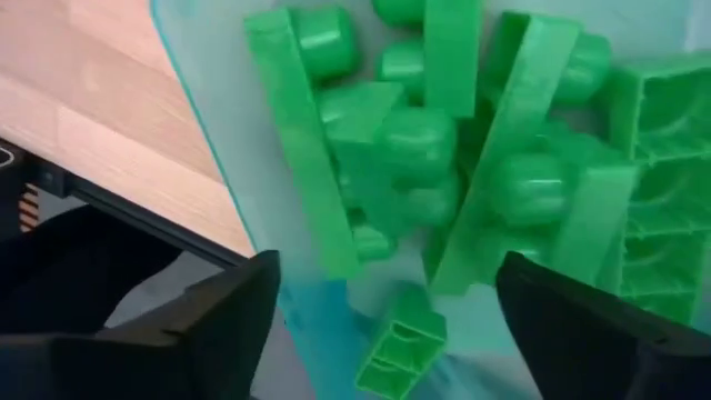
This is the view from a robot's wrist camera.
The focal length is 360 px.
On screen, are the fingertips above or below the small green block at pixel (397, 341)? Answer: Above
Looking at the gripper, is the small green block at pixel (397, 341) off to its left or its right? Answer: Right
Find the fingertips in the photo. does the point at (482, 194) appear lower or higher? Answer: Higher
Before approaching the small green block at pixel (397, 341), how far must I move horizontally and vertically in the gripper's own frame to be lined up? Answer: 0.011 m right, then 0.078 m down
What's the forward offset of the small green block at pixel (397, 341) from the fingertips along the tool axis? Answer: 0.053 m
